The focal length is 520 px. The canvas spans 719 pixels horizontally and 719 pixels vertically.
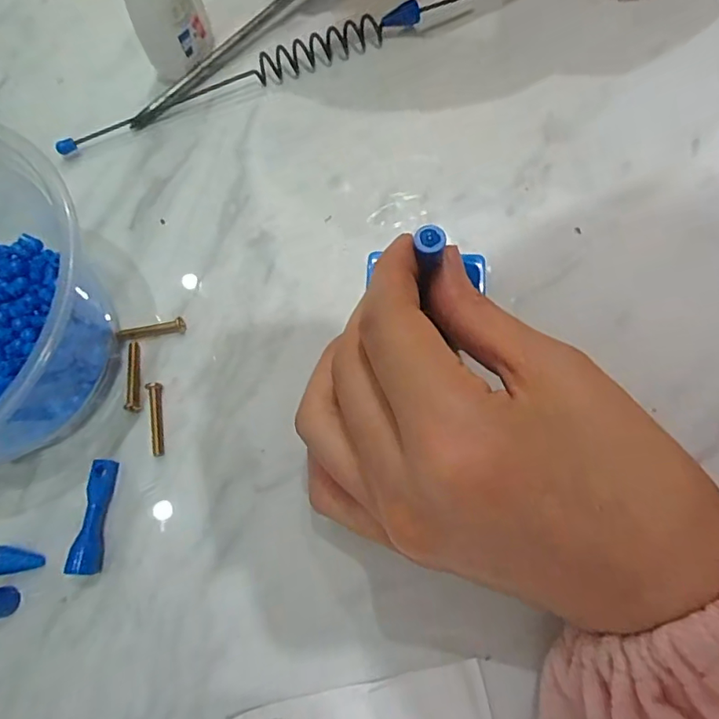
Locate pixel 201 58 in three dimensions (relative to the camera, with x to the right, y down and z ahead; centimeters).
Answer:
(-7.1, -13.4, 23.2)

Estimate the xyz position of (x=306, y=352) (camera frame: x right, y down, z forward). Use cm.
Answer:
(-2.0, -0.3, 19.4)

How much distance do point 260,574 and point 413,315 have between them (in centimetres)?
10.4

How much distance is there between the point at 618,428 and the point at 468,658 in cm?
9.2

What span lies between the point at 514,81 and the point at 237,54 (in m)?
0.125

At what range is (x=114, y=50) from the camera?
245mm

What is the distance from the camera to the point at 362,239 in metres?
0.209

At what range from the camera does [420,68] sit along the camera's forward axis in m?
0.231

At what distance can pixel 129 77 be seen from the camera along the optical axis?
23.9 cm

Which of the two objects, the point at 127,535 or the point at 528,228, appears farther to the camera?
the point at 528,228

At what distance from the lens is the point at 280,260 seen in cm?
20.8

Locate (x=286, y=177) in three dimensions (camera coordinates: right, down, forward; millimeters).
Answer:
(-31, -77, 219)

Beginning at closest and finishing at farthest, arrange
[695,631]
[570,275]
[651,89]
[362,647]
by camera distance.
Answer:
[695,631]
[362,647]
[570,275]
[651,89]

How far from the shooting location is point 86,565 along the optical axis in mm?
170

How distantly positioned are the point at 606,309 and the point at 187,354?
15.7cm

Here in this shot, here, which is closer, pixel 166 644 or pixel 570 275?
pixel 166 644

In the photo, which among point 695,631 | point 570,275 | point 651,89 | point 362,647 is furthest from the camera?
point 651,89

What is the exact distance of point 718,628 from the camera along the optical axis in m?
0.109

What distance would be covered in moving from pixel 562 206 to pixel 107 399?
19.1 cm

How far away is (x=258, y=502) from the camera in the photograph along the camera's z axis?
18.1cm

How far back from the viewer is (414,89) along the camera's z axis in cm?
22.8

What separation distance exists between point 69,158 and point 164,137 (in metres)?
0.042

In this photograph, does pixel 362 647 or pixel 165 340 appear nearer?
pixel 362 647
